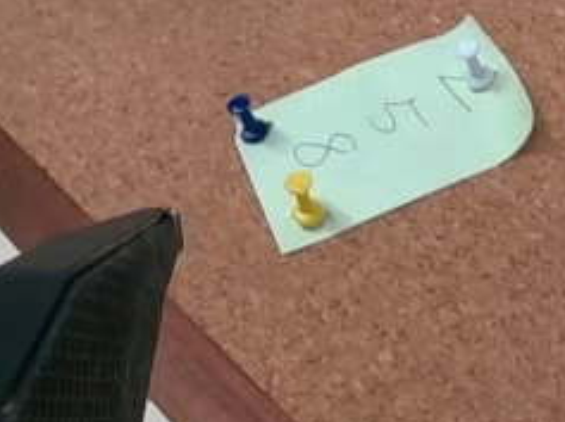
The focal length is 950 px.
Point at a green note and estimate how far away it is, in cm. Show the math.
Pixel: (394, 132)
Opposite edges: (255, 189), (518, 76)
Apparent size = sqrt((518 - 255)^2 + (189 - 76)^2) = 286 px
Real size ≈ 7.5 cm
Depth = focal length * real size / apparent size = 950 * 7.5 / 286 = 24.9 cm
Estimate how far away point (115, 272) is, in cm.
8.5
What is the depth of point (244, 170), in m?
0.25
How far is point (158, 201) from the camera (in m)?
0.24
